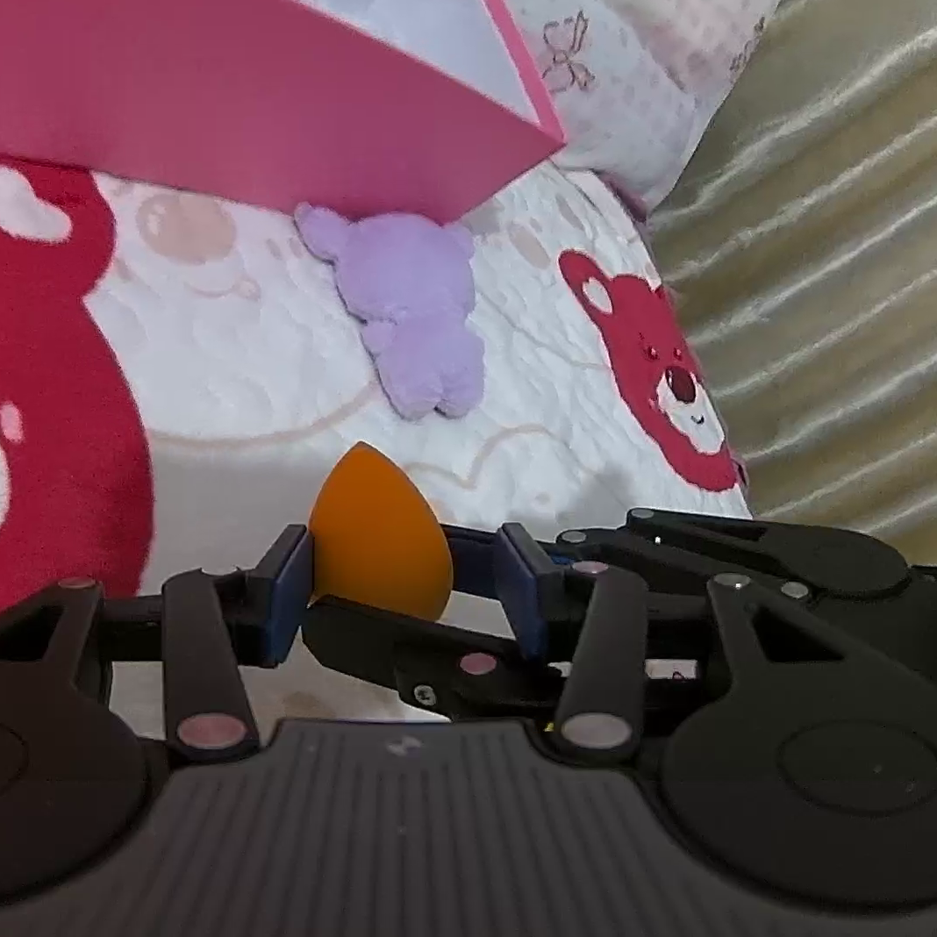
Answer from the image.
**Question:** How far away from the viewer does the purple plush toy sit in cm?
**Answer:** 29.9 cm

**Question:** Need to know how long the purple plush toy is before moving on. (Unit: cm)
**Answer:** 10.1 cm

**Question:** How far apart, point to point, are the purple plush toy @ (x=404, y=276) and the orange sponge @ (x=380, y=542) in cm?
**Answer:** 17.5 cm

